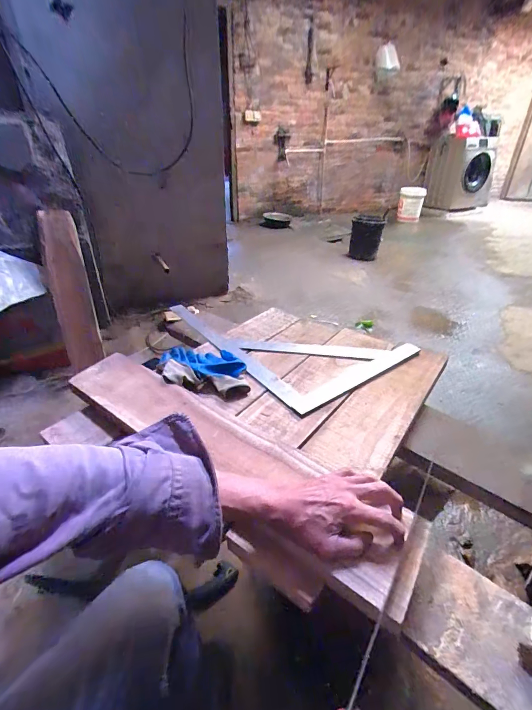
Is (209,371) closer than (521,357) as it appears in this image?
Yes

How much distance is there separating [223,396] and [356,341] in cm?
40.9

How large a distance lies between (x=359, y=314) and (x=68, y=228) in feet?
5.769

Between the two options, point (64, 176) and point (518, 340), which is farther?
point (518, 340)

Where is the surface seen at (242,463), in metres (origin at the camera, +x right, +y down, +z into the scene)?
(-0.036, 0.165, 0.536)

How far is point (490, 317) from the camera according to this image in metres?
2.272

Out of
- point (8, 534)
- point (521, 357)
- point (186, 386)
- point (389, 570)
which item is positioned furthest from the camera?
point (521, 357)

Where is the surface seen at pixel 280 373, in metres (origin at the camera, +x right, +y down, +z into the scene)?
(0.034, 0.043, 0.792)

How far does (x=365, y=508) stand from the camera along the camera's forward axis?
42.5 centimetres

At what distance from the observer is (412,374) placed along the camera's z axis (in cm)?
79.6

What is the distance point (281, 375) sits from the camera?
787 millimetres

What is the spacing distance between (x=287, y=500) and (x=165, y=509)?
0.157 m

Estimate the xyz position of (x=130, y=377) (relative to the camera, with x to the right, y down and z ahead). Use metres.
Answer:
(-0.274, 0.046, 0.712)

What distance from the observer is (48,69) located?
1.077m

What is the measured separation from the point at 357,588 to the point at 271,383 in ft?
1.389

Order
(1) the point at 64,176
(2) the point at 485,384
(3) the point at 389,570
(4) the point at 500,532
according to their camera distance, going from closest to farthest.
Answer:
(3) the point at 389,570
(4) the point at 500,532
(1) the point at 64,176
(2) the point at 485,384

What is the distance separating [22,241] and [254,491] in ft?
4.876

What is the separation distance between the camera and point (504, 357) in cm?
191.5

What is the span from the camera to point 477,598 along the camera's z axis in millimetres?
448

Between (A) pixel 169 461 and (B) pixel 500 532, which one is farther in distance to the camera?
(B) pixel 500 532

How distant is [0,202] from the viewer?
1308 millimetres

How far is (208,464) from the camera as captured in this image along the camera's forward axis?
15.76 inches

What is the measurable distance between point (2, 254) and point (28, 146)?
1.348 ft
